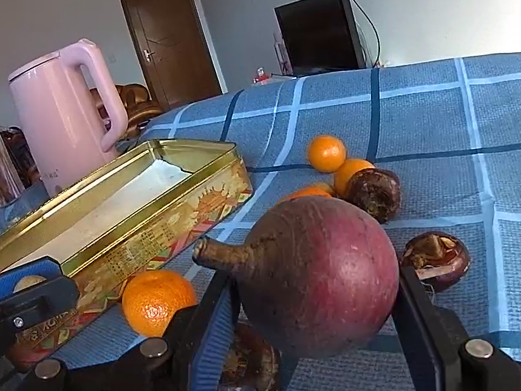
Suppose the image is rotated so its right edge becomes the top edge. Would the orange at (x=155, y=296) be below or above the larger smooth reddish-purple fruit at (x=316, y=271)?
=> below
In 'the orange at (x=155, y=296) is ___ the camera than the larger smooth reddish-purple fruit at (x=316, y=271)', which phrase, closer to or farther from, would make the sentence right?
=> farther from
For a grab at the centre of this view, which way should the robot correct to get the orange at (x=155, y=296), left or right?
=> left
